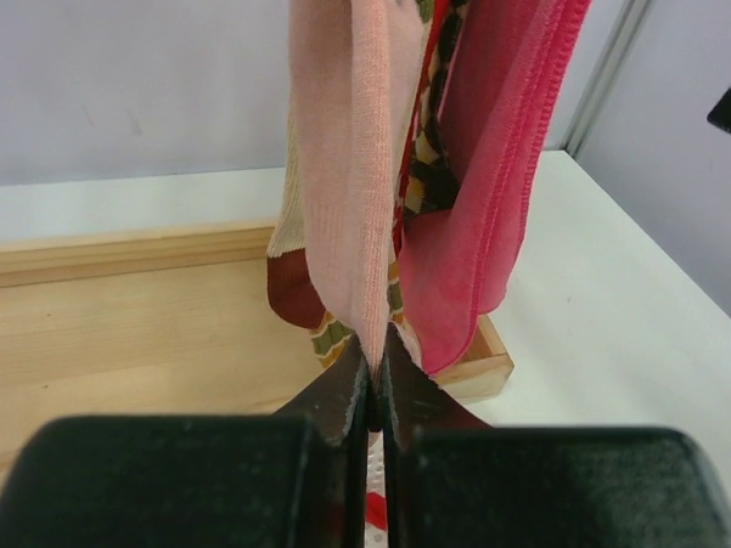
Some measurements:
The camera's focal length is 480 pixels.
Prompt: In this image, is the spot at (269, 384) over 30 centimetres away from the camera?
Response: Yep.

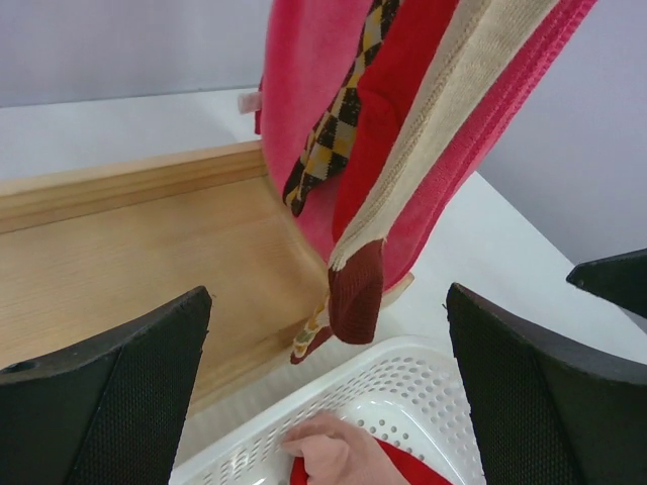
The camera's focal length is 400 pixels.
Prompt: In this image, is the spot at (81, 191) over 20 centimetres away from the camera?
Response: Yep.

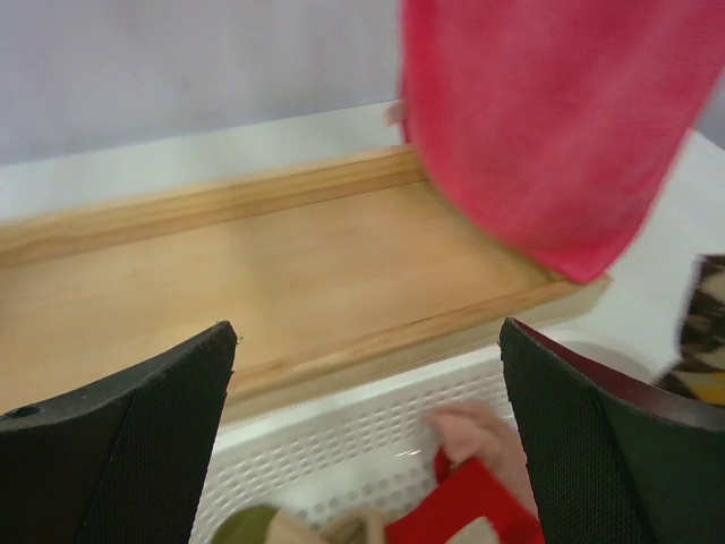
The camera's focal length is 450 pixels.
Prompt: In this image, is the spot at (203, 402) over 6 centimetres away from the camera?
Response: Yep.

